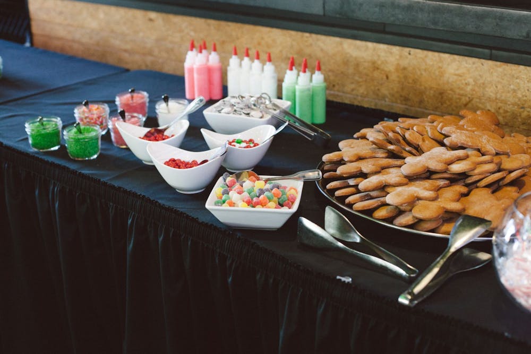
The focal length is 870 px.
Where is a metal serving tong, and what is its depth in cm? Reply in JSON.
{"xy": [332, 244], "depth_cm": 147.1}
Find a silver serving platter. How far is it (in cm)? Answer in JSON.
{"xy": [369, 217], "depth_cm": 150.6}
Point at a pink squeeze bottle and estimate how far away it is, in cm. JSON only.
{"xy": [189, 71], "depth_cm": 228.8}
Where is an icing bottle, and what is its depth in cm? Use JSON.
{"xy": [303, 94], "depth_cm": 207.7}
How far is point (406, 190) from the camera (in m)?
1.499
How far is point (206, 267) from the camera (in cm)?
162.3
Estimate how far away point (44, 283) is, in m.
2.031
